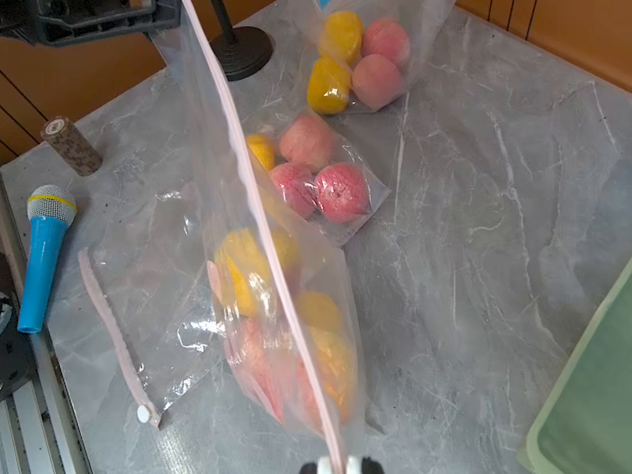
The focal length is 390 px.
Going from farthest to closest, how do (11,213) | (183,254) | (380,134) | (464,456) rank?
1. (11,213)
2. (380,134)
3. (183,254)
4. (464,456)

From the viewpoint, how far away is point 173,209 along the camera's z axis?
521 mm

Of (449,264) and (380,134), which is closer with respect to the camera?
(449,264)

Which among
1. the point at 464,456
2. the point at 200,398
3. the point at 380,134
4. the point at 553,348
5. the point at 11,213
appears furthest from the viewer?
the point at 11,213

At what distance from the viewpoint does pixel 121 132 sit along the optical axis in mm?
629

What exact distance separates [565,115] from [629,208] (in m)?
0.14

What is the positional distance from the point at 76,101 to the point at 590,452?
0.83 meters

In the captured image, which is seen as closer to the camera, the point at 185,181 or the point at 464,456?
the point at 464,456

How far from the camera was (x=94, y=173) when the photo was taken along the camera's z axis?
59.1 cm

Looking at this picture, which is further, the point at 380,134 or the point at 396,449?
the point at 380,134

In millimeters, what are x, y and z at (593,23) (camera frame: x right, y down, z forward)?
(356, -253, 489)

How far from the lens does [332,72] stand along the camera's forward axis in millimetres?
506

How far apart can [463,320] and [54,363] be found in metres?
0.45

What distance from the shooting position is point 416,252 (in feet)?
1.35

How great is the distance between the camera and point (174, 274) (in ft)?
1.53

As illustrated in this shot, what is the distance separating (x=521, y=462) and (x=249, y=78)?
1.929 ft

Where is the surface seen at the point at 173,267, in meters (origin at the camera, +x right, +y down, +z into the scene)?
(-0.166, 0.035, 0.471)

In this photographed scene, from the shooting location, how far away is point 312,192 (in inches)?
16.91

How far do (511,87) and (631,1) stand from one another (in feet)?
0.48

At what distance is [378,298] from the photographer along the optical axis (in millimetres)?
395

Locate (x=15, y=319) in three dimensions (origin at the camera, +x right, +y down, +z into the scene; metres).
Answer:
(-0.346, 0.091, 0.471)

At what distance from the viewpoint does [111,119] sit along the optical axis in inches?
25.62

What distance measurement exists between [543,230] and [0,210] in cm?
71.7
